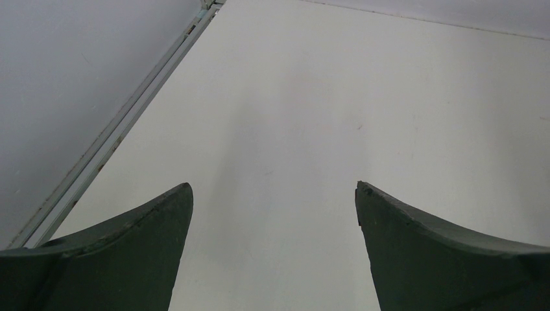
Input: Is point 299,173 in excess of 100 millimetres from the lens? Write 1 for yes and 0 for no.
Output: 1
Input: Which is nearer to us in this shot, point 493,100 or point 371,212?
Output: Point 371,212.
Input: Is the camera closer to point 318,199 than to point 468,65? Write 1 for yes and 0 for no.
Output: 1
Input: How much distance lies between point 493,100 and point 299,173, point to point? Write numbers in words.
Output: Two hundred sixty-five millimetres.
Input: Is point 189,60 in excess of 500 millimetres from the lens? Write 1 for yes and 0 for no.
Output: 0
